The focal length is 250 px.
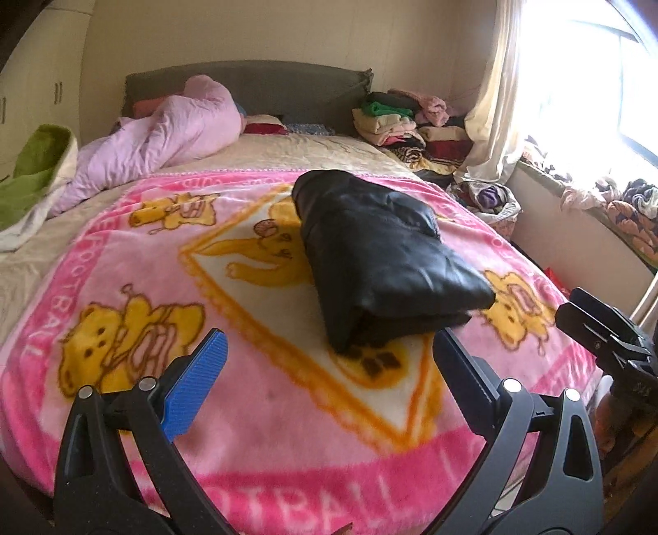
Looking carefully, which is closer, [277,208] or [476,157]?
[277,208]

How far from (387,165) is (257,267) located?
3.143ft

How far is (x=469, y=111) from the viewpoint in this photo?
58.87 inches

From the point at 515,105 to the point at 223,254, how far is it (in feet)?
6.726

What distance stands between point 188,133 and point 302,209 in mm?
704

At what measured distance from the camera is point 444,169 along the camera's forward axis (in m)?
1.624

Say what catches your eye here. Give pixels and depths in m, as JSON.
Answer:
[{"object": "black leather garment", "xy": [383, 259], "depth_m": 0.251}]

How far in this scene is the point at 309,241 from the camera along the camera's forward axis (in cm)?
34.0

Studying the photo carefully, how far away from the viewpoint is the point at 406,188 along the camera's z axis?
77.7cm

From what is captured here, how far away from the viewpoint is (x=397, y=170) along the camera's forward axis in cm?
103.5

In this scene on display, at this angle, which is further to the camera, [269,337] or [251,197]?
[251,197]

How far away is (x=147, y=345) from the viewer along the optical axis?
203 millimetres

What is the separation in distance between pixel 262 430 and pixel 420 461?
13.8 centimetres

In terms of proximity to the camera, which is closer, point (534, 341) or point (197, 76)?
point (534, 341)

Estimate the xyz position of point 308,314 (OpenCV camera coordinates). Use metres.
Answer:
(-0.023, 0.060, 0.285)

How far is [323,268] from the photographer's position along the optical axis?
284 mm

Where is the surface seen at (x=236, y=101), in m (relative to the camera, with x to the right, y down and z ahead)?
(-0.705, -1.229, 1.570)

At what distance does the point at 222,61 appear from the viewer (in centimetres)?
144.5
